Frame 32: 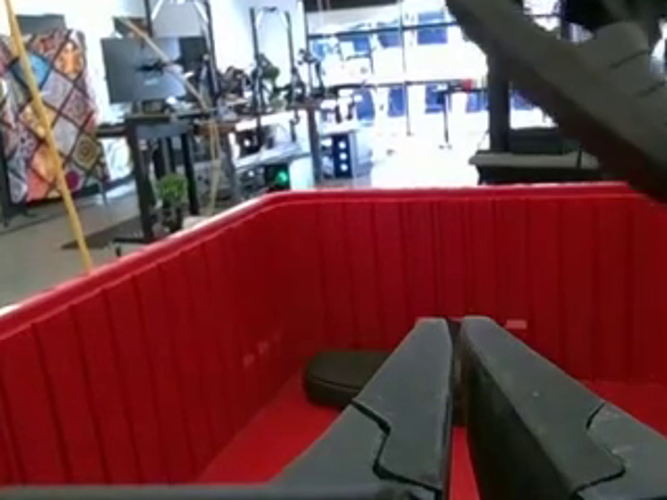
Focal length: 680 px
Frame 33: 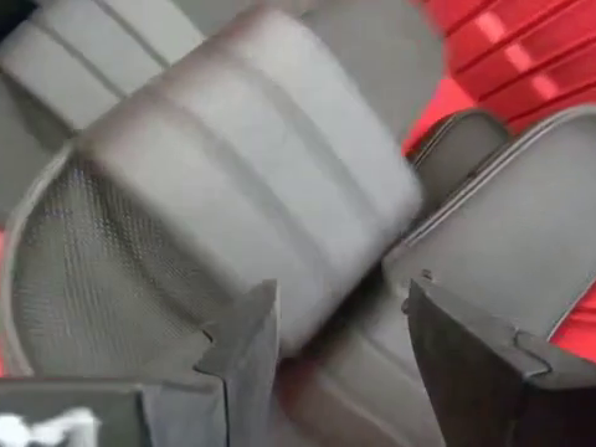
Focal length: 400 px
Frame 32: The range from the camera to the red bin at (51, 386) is 42.2 cm.
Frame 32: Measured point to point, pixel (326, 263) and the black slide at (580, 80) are 39.8 cm apart.
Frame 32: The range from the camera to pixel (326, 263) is 74.4 cm.
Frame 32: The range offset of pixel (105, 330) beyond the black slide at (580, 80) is 6.7 cm.
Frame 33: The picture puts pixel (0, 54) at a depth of 19.3 cm.
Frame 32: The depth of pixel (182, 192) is 495.6 cm.
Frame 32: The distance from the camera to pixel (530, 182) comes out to 125.1 cm.
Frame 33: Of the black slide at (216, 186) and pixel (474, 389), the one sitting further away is the black slide at (216, 186).
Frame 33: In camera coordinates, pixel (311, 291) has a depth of 15.4 cm.
